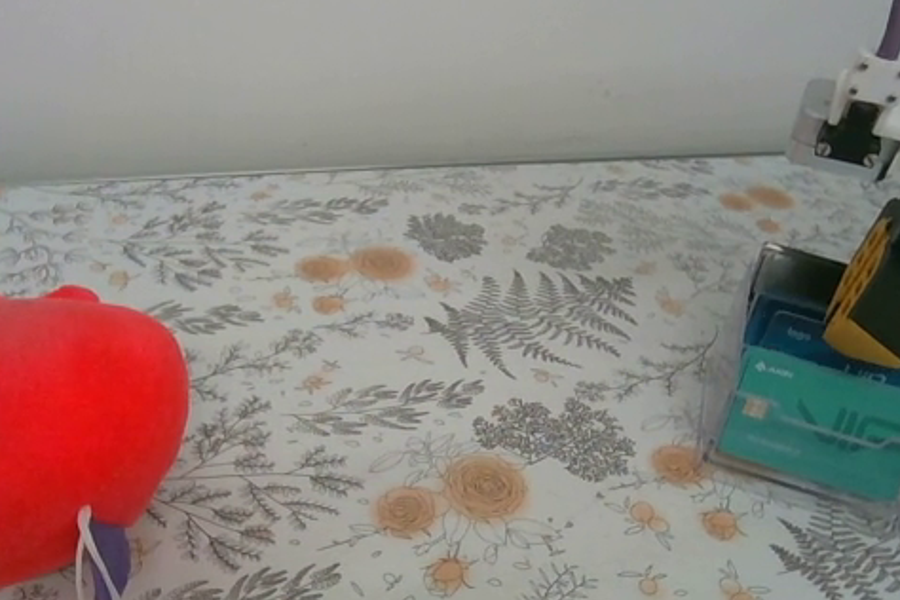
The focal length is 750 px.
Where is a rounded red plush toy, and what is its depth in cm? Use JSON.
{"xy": [8, 414], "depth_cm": 24.4}
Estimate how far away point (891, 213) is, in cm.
34.4
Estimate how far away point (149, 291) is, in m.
0.45
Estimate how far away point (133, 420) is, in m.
0.27
